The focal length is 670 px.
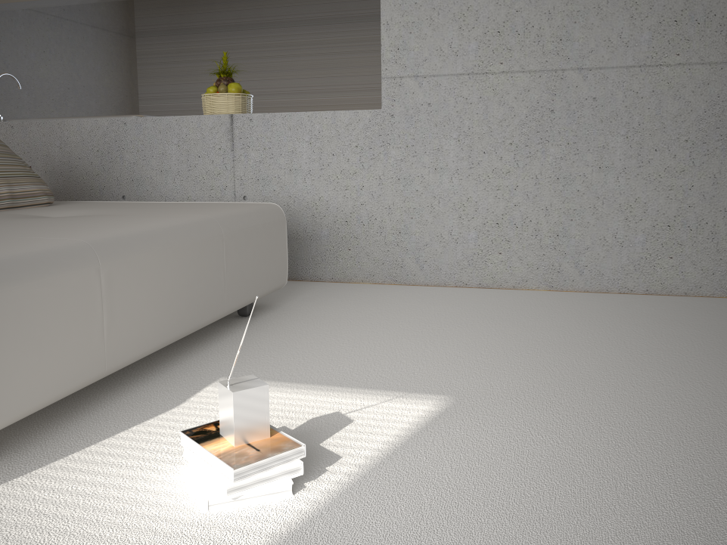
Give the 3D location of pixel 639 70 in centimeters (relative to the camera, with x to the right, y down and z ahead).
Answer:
(142, -104, 336)

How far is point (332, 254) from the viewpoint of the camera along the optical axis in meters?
3.99

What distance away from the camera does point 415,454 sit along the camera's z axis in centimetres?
173

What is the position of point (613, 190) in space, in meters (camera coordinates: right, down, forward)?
(1.32, -0.43, 3.50)

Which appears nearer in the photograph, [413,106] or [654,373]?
[654,373]

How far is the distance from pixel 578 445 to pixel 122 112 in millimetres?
7957

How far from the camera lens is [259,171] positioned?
402 cm

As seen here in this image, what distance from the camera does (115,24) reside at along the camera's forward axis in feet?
26.8

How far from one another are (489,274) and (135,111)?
21.3ft

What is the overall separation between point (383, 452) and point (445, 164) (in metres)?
2.27

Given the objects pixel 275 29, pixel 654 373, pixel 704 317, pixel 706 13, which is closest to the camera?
pixel 654 373

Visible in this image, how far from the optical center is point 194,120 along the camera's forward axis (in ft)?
13.4

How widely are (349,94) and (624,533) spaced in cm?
711

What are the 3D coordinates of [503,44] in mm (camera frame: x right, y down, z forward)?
(753, -1223, 3515)

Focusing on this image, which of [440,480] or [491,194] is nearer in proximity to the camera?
[440,480]

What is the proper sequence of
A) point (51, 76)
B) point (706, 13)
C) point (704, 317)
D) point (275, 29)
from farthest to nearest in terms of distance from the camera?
point (275, 29), point (51, 76), point (706, 13), point (704, 317)

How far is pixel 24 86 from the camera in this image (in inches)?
269

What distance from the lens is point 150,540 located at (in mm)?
1372

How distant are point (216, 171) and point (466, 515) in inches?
122

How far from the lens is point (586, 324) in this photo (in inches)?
116

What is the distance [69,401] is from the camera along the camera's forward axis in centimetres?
214

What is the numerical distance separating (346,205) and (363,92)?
171 inches

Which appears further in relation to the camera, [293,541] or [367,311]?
[367,311]
